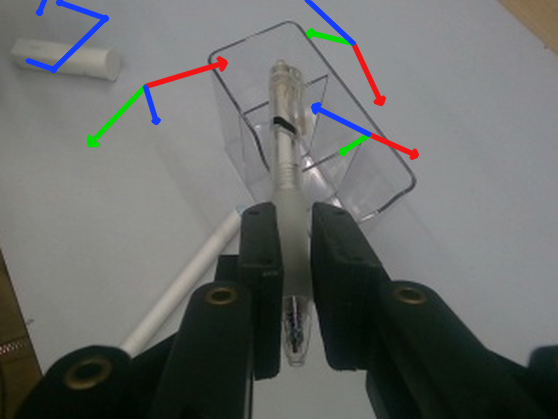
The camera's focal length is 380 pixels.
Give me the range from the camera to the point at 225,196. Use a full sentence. The point at 225,196 is at a depth of 30.0 centimeters.
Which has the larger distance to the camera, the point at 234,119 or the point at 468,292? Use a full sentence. Of the point at 234,119 and the point at 468,292, the camera is farther from the point at 468,292.
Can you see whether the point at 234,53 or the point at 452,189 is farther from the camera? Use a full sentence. Of the point at 234,53 and the point at 452,189, the one farther from the camera is the point at 452,189.
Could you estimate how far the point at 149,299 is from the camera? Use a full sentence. The point at 149,299 lies at roughly 26.8 centimeters from the camera.
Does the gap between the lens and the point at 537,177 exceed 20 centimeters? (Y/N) Y
